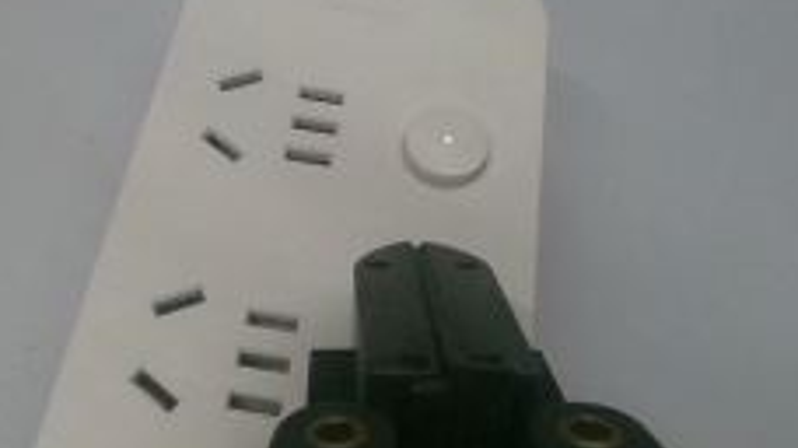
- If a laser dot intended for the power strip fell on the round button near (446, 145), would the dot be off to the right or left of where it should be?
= right
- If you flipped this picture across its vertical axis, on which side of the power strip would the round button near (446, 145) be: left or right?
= left
